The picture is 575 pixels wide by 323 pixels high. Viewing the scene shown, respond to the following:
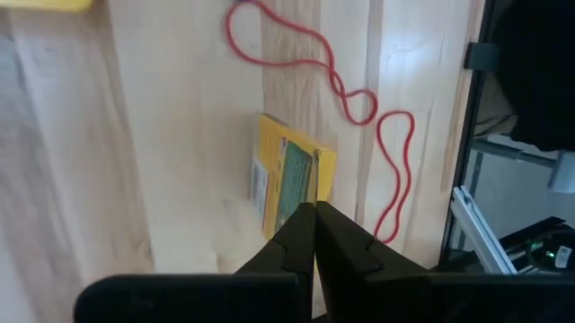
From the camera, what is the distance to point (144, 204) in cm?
19.2

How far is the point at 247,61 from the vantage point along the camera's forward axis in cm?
19.6

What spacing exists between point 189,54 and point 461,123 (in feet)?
0.930

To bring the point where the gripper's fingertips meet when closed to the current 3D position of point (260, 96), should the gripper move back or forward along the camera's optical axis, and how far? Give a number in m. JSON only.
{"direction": "forward", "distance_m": 0.097}

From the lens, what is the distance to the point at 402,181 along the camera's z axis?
0.298 m

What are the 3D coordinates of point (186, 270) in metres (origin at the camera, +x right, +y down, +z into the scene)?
(-0.078, 0.080, 0.219)

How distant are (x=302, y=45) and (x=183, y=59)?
84 mm

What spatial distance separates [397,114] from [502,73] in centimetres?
14.9

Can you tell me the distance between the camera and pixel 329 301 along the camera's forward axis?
8.3 cm

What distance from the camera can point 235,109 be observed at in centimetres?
20.2

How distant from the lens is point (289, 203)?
14.3 cm

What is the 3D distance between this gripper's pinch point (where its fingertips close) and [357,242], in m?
0.038

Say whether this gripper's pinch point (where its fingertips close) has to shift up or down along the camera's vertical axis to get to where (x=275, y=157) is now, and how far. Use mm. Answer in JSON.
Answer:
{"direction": "up", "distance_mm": 23}

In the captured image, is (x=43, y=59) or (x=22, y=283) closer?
(x=43, y=59)

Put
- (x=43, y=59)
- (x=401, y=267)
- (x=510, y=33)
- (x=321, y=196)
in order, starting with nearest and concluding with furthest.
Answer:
(x=401, y=267)
(x=321, y=196)
(x=43, y=59)
(x=510, y=33)

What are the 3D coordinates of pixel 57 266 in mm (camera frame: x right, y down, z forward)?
(-145, 63, 179)

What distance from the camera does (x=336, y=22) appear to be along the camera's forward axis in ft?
0.711

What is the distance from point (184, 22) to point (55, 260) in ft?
0.546

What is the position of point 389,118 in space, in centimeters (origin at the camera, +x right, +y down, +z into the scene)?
(9.1, -4.2, 26.6)

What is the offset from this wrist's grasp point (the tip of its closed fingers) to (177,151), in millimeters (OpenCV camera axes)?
(-84, -28, 83)

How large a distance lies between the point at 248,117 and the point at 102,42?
0.095 metres

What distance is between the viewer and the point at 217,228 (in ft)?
0.724

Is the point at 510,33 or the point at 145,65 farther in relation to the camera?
the point at 510,33

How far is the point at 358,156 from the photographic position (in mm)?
262

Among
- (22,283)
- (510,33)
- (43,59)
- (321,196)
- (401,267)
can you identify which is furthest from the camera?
(510,33)

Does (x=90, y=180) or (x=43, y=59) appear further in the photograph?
(x=90, y=180)

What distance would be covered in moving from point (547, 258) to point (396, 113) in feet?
1.304
